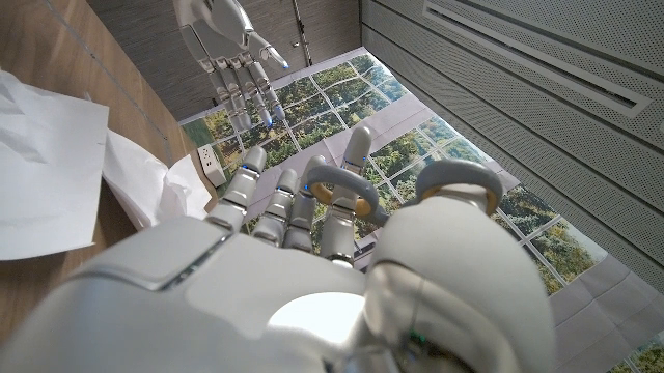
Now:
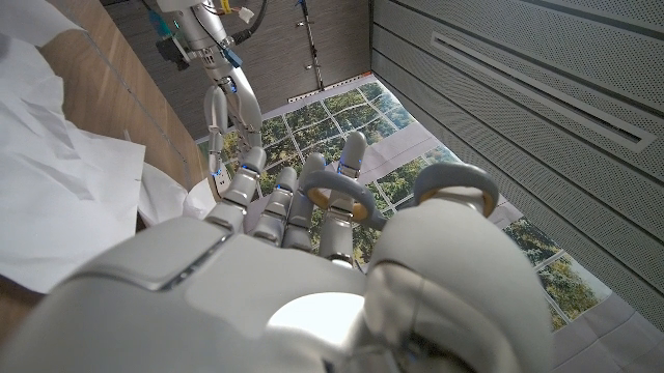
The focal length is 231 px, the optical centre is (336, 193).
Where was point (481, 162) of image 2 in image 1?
[474, 135]
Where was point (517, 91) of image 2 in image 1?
[511, 61]
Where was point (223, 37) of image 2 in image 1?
out of view
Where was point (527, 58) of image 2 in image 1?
[522, 24]
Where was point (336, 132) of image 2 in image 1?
[327, 107]
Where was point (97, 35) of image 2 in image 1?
out of view
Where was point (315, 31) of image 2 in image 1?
[302, 5]
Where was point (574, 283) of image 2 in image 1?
[571, 247]
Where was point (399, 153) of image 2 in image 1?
[393, 126]
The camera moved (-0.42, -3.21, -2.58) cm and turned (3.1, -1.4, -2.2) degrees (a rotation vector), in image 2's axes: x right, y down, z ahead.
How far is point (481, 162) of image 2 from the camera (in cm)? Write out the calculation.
Match in image 1: (474, 135)
Lens distortion: small
With the camera's turn undone = (474, 135) rotated by (-3.1, 1.4, 2.2) degrees = (482, 153)
Parallax in y = 153 − 162 = -9 px, too small to triangulate
Depth by eye ≈ 161.8 cm
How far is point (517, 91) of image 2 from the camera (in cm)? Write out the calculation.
Match in image 1: (511, 61)
Lens distortion: small, but non-square pixels can throw off triangulation
Depth by eye ≈ 125.5 cm
